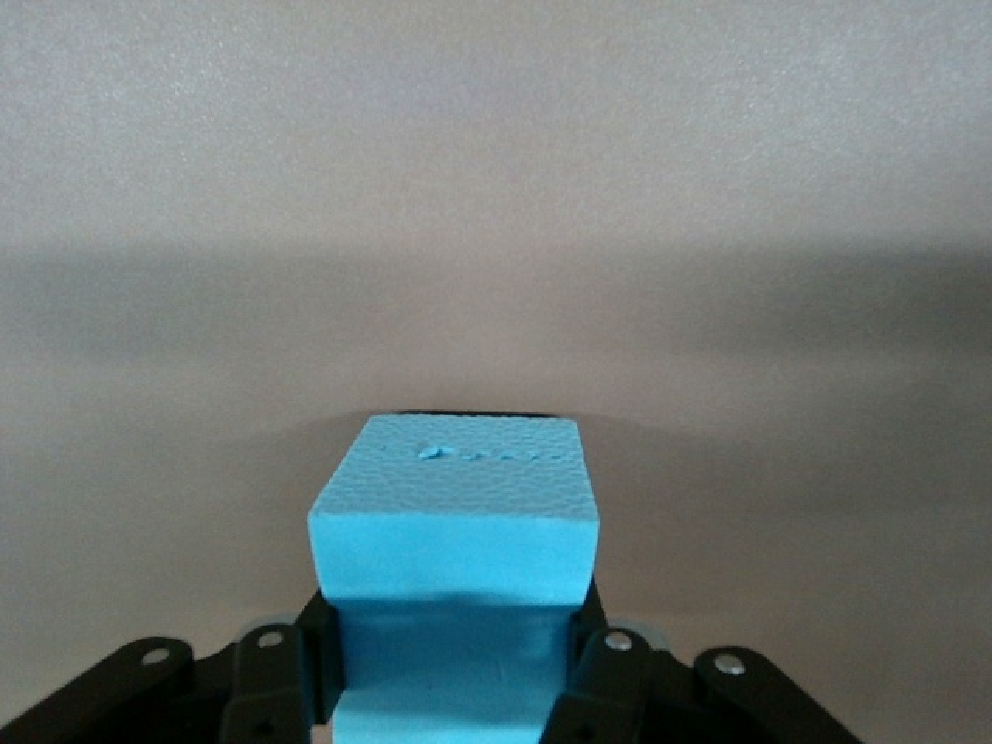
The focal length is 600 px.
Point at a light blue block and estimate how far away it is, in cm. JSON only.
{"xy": [456, 523], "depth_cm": 11.9}
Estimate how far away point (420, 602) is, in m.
0.125
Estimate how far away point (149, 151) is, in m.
0.161
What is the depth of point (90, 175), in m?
0.163
